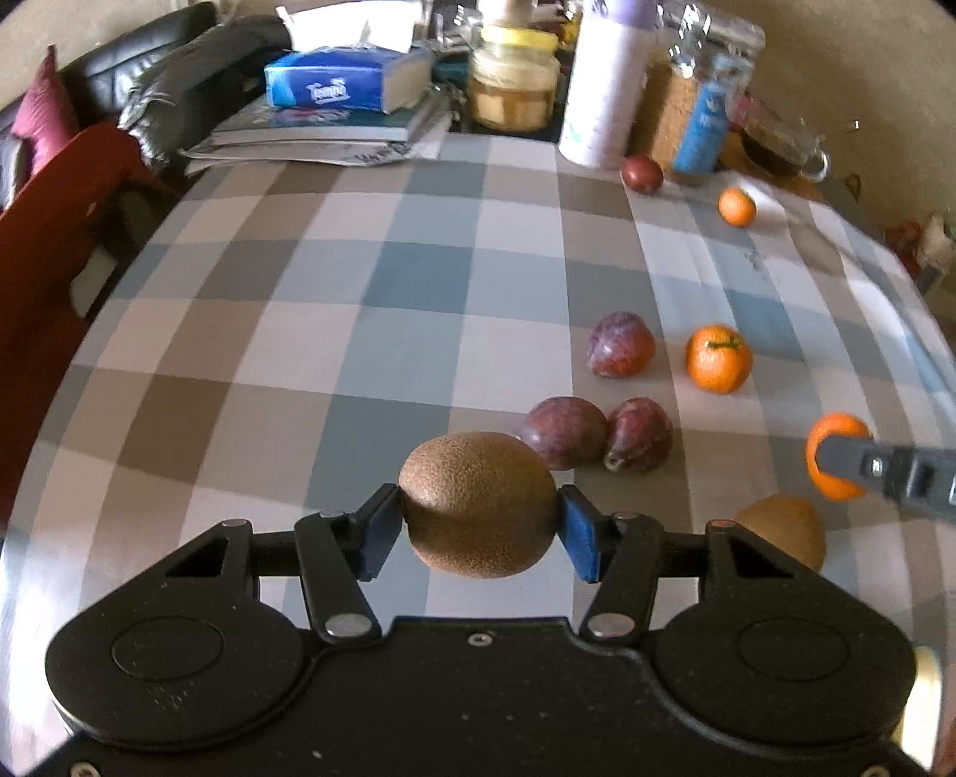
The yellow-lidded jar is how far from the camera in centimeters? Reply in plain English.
Depth: 36.0 centimeters.
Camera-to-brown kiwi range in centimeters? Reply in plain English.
12.3 centimeters.
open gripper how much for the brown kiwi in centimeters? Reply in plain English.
Around 4.8 centimeters, I'd say.
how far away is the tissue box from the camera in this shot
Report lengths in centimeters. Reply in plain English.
Roughly 35.6 centimeters from the viewpoint.
